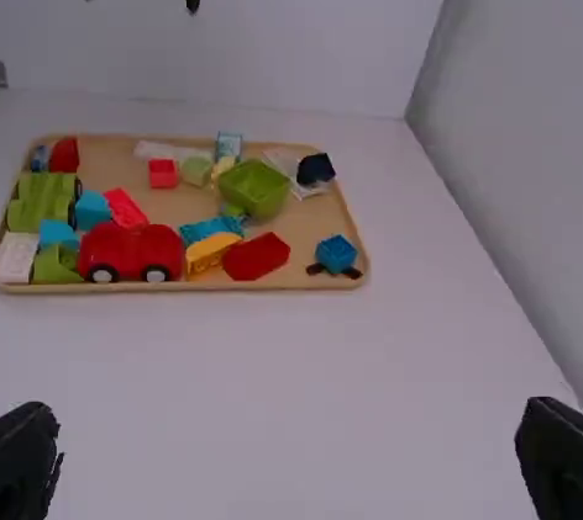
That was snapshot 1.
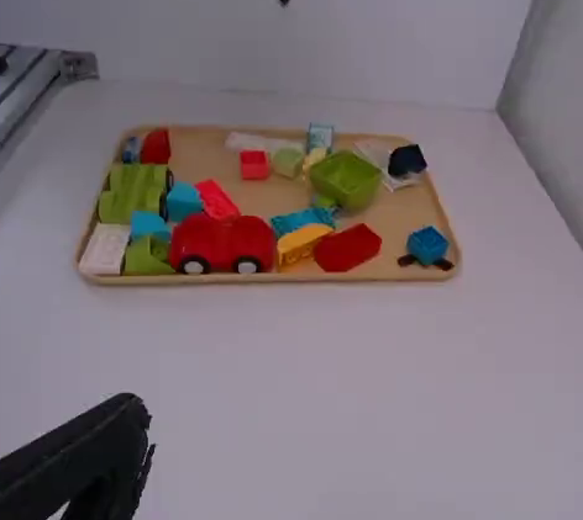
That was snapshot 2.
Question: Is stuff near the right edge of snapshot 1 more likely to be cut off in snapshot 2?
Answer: Yes

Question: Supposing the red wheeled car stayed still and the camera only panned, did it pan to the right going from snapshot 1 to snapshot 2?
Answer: No

